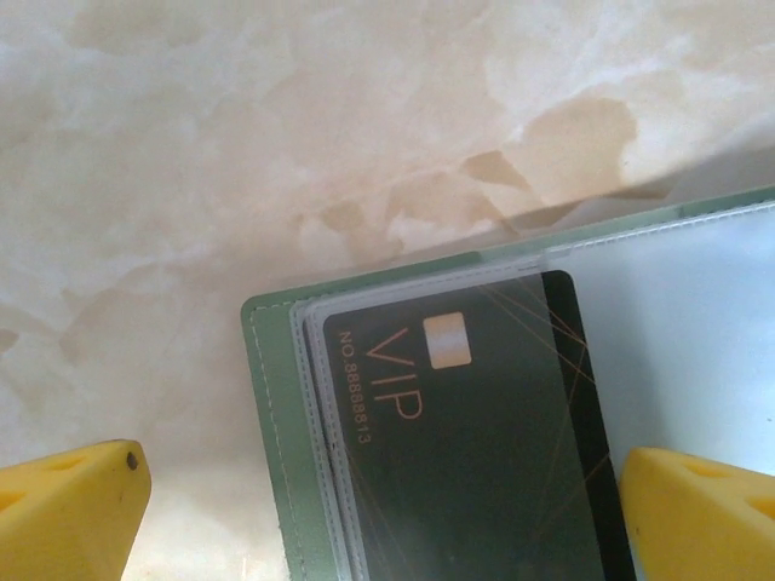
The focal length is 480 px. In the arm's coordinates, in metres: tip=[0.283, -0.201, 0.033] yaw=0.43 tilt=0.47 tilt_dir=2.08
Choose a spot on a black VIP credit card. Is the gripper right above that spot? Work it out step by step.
Black VIP credit card: pixel (464, 392)
Spot straight below the gripper: (384, 458)
Error right in the image ~ 0.017 m
Error up in the image ~ 0.014 m
Image right, in the arm's axes = (cos(yaw), sin(yaw)) = (cos(0.43), sin(0.43)) = (0.909, 0.417)
Image up, in the arm's axes = (-sin(yaw), cos(yaw)) = (-0.417, 0.909)
Move = error right * image right + error up * image up = 0.017 * (0.909, 0.417) + 0.014 * (-0.417, 0.909) = (0.010, 0.020) m
Target = tip + move = (0.283, -0.201) + (0.010, 0.020) = (0.293, -0.181) m
Distance to move = sqrt(0.010**2 + 0.020**2) = 0.022 m
Lined up (within 0.02 m)? 0.022 >= 0.02, so no
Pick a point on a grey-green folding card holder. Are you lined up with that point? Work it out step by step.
Grey-green folding card holder: pixel (614, 311)
Spot straight below the gripper: (384, 458)
Error right in the image ~ 0.048 m
Error up in the image ~ 0.031 m
Image right, in the arm's axes = (cos(yaw), sin(yaw)) = (cos(0.43), sin(0.43)) = (0.909, 0.417)
Image up, in the arm's axes = (-sin(yaw), cos(yaw)) = (-0.417, 0.909)
Move = error right * image right + error up * image up = 0.048 * (0.909, 0.417) + 0.031 * (-0.417, 0.909) = (0.031, 0.048) m
Target = tip + move = (0.283, -0.201) + (0.031, 0.048) = (0.314, -0.153) m
Distance to move = sqrt(0.031**2 + 0.048**2) = 0.057 m
Lined up (within 0.02 m)? 0.057 >= 0.02, so no
